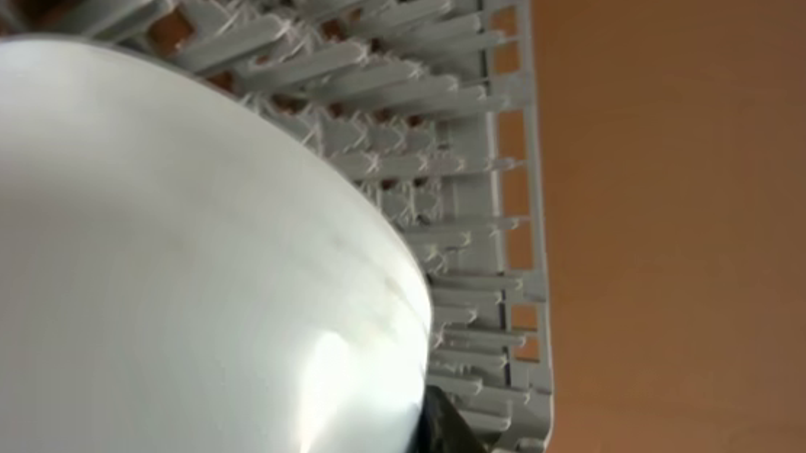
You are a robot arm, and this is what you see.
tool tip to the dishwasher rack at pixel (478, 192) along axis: 36.5 cm
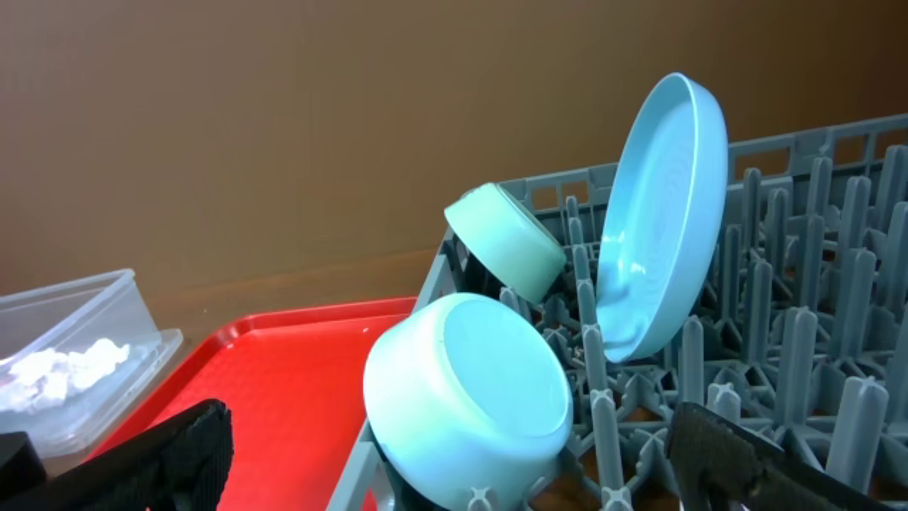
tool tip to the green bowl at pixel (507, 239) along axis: 26.1 cm
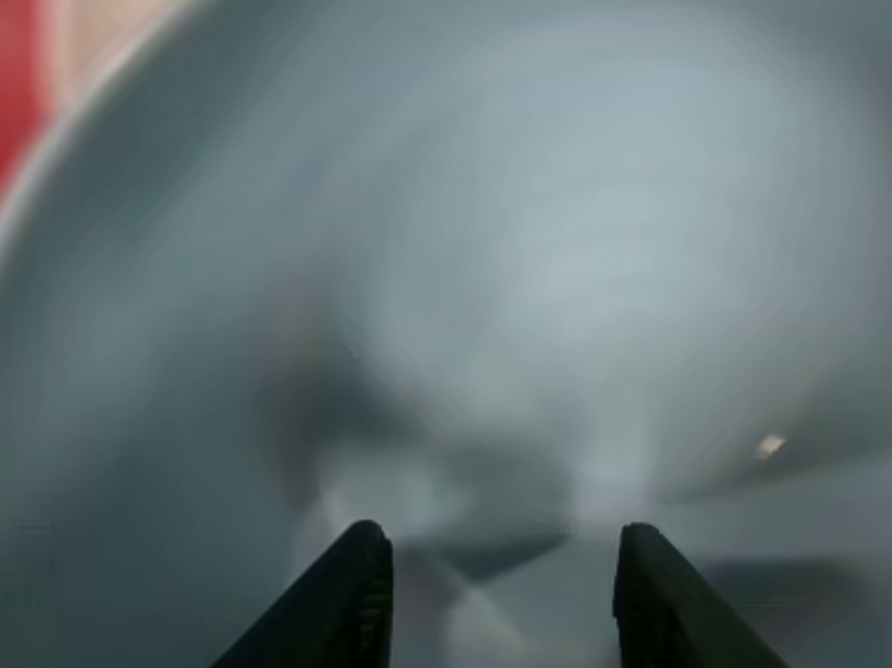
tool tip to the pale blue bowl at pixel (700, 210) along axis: 2.3 cm
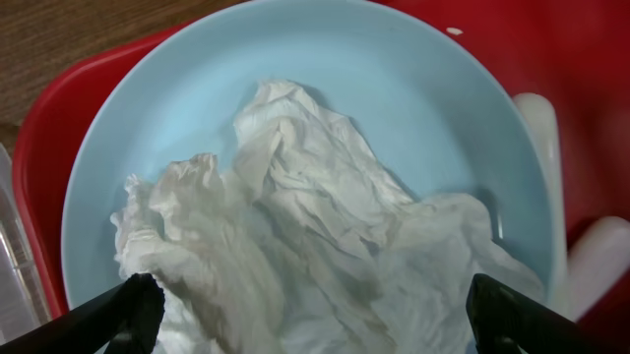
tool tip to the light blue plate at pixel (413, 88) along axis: 6.8 cm
